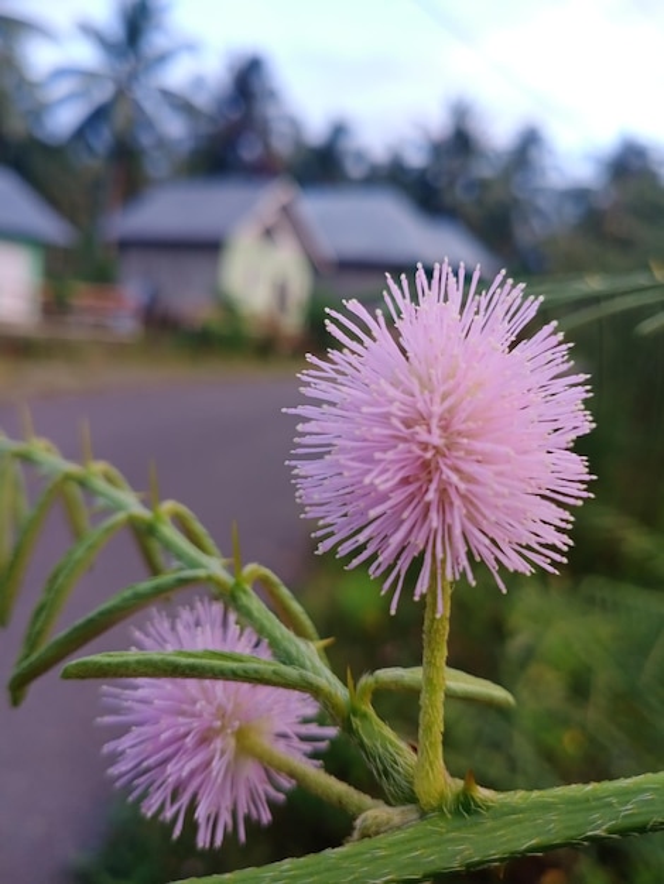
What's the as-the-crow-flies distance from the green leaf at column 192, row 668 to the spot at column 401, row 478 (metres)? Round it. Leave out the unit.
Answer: 0.02
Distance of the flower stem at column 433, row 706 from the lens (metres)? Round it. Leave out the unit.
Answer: 0.10
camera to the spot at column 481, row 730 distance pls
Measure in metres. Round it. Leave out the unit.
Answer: 0.13
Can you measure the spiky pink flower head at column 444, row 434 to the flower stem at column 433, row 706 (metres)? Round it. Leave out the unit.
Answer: 0.02
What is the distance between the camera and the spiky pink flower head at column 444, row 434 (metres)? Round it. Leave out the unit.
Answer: 0.10
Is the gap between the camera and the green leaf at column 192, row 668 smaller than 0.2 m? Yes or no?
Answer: Yes.
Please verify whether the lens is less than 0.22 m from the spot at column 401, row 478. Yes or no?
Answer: Yes.
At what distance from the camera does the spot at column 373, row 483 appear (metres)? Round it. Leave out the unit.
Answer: 0.10
